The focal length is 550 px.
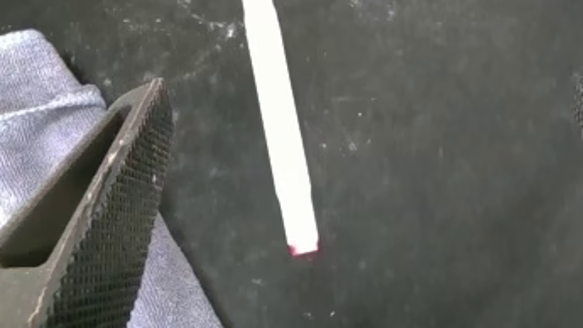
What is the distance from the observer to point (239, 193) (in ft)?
0.873

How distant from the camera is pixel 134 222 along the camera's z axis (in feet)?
0.325

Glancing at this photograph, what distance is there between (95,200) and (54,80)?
0.554 feet

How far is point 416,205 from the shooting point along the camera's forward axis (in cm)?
28.5

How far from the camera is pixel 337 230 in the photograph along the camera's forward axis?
273 millimetres

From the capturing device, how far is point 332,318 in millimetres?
264

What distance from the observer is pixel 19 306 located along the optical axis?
7.1cm

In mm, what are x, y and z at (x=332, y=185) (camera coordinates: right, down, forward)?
(21, 10, 277)

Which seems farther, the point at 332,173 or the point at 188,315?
the point at 332,173

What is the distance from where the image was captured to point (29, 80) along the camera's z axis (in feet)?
0.759

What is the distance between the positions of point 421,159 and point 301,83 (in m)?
0.076

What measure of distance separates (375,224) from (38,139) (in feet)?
0.520

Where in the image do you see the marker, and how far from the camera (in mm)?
[276, 109], 271 mm

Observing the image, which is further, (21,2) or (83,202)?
(21,2)

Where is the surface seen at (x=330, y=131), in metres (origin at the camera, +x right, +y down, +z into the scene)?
(0.021, -0.017, 0.283)

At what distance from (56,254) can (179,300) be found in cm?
16.2

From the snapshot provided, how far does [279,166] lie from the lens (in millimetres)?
267
